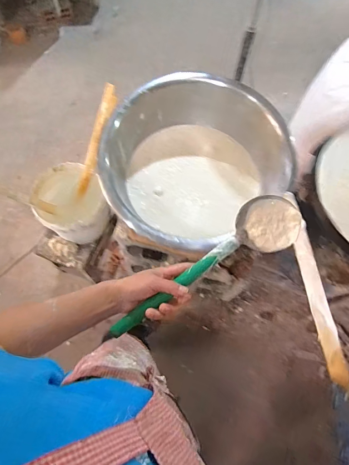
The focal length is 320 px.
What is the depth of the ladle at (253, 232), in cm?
49.0
